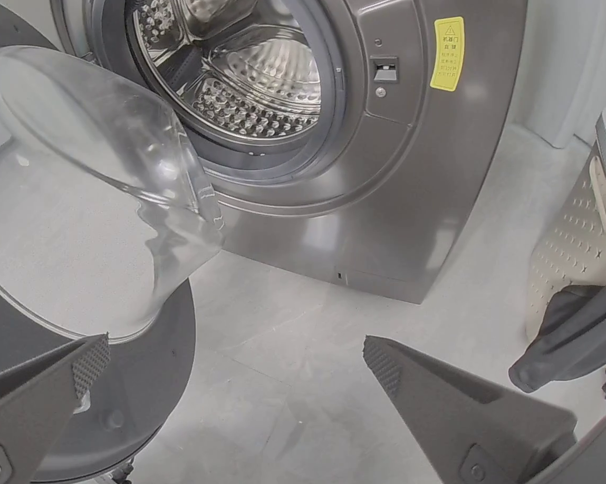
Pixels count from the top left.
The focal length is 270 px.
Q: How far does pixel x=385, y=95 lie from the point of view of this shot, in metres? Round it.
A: 0.20 metres
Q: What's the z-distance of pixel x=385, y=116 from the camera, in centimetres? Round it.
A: 22 centimetres
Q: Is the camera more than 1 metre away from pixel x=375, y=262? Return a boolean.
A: False
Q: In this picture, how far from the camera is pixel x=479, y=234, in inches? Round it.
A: 24 inches
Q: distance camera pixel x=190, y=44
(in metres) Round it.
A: 0.47 metres
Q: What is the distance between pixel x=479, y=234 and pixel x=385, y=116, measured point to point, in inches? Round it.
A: 20 inches
